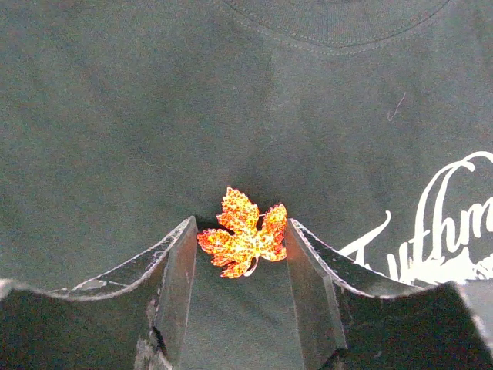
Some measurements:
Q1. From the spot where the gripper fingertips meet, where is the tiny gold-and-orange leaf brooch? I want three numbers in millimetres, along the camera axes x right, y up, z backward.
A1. [-3, -11, 0]

